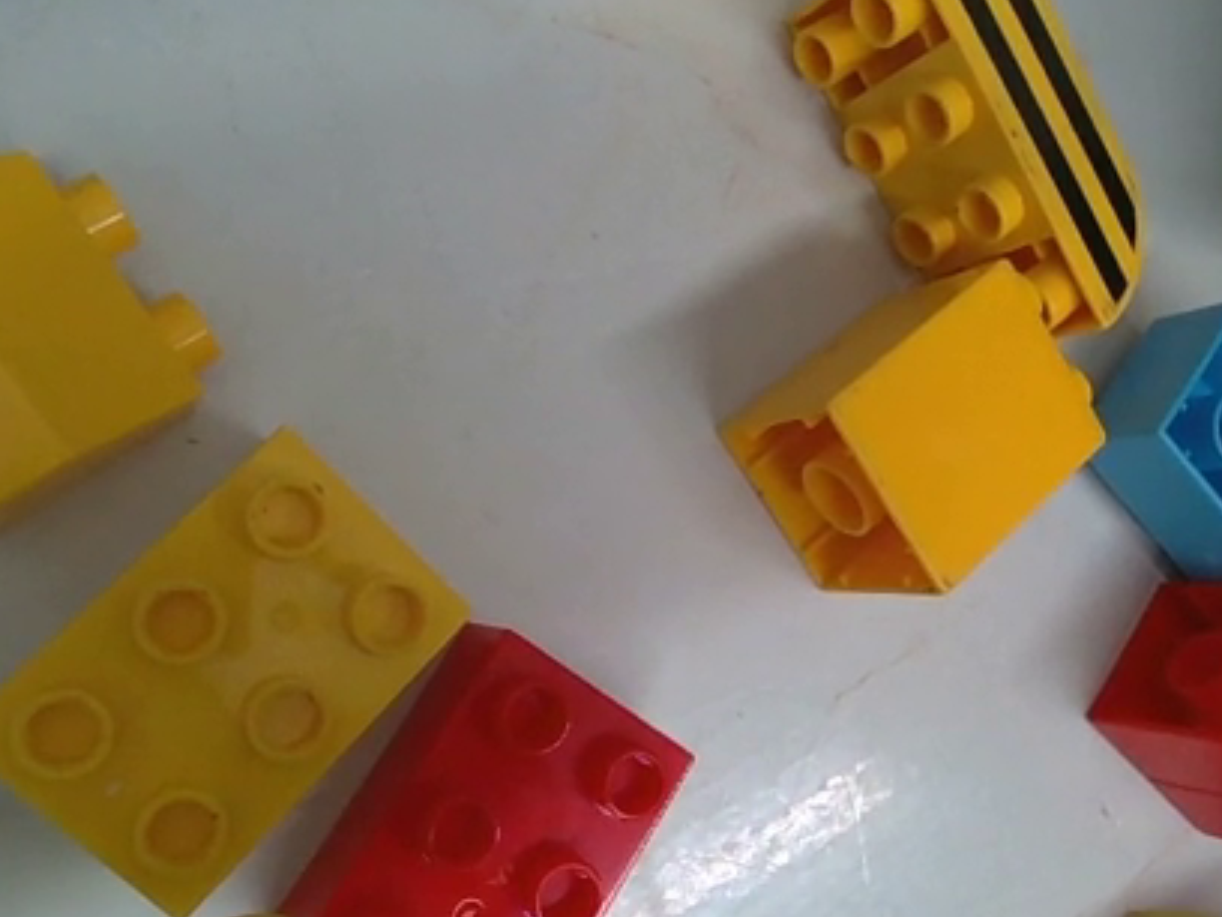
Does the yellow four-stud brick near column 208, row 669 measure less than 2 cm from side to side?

No.

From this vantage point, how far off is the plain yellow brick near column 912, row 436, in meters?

About 0.159 m.

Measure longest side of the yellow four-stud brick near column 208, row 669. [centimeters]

About 4.8 cm, I think.

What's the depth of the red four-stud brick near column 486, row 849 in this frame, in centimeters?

It's roughly 14.2 cm from the lens.

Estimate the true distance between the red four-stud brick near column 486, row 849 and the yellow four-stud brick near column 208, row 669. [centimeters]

Best guess: 3.9 cm.

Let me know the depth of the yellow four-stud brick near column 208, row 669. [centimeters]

13.1 cm, roughly.

